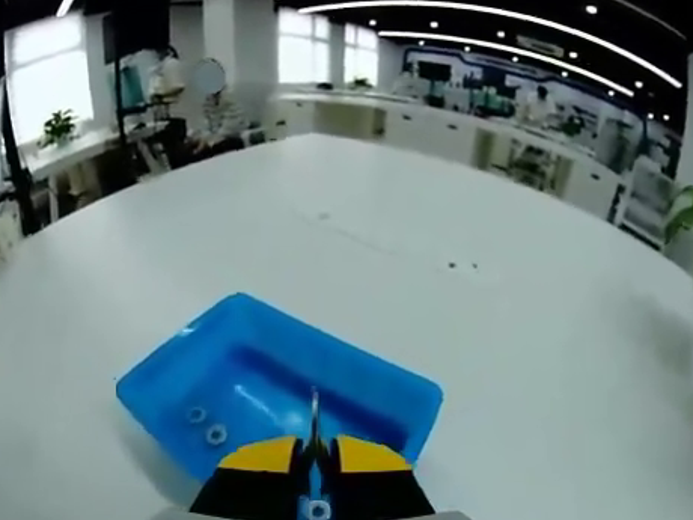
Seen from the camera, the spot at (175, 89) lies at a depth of 192.9 centimetres.
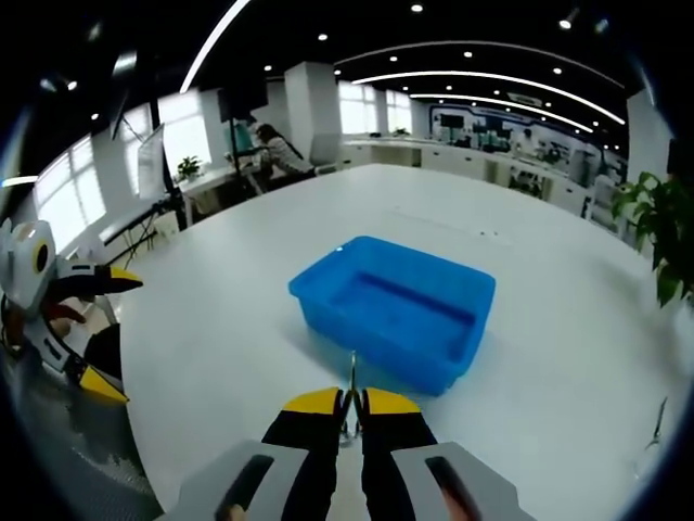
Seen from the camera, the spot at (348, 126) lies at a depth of 464.6 centimetres.
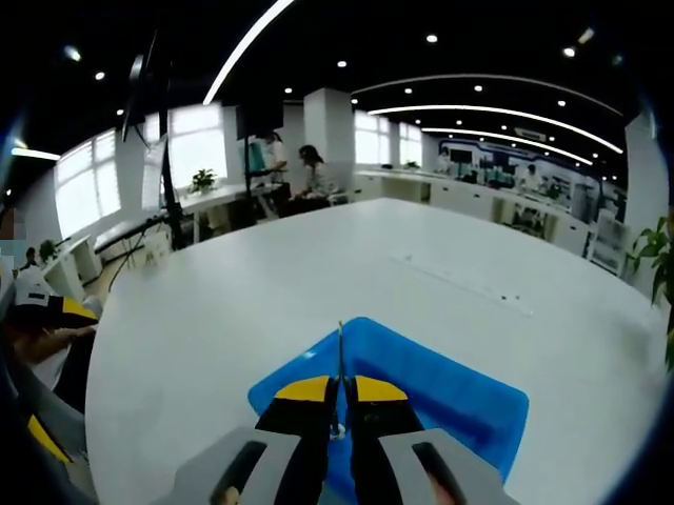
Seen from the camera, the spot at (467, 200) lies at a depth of 209.2 centimetres.
